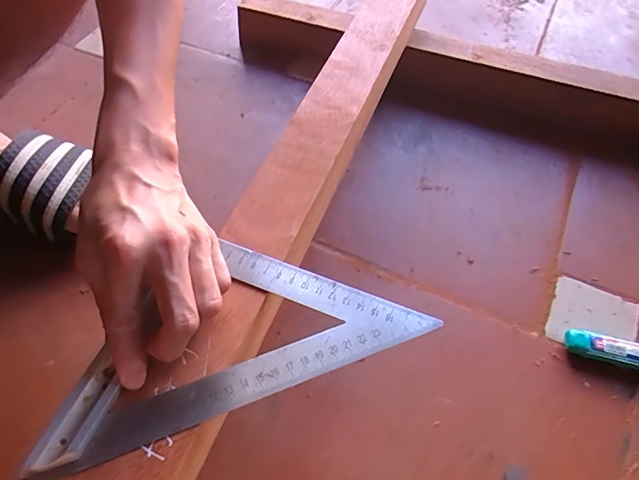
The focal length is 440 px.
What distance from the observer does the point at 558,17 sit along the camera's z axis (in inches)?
27.09

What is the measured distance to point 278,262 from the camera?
0.314 m

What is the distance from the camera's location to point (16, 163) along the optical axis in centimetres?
39.5

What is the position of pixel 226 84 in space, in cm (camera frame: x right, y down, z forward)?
(-12.5, -20.6, 58.0)

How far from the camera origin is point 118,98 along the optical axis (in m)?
0.288

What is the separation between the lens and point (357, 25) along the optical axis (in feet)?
1.582

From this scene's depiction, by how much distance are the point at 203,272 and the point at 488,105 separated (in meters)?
0.455

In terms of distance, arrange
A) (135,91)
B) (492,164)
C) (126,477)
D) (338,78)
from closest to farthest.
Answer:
(126,477) → (135,91) → (338,78) → (492,164)

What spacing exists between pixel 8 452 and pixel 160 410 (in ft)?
0.594

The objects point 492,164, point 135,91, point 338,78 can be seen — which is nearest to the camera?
point 135,91

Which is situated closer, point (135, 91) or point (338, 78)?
point (135, 91)

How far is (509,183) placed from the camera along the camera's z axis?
0.508 meters

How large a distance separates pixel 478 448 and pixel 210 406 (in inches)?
8.73

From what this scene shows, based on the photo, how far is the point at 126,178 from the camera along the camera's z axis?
269 millimetres

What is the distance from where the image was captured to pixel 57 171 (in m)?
0.415

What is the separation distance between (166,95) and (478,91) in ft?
1.326

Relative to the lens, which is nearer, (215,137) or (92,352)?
(92,352)

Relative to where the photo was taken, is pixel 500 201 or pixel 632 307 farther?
pixel 500 201

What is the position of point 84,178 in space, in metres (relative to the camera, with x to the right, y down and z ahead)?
(-0.238, -0.062, 0.427)

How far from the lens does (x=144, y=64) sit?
0.304 meters

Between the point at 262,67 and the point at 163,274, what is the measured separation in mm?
451

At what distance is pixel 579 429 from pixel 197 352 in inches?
12.17

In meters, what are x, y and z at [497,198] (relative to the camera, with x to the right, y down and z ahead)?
(0.188, -0.044, 0.497)
